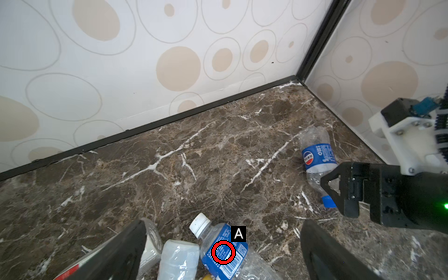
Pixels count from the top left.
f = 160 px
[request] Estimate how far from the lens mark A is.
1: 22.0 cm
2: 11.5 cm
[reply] 1: 22.0 cm
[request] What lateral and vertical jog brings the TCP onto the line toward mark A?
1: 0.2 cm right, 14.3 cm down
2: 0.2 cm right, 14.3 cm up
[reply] 1: 0.2 cm right, 14.3 cm down
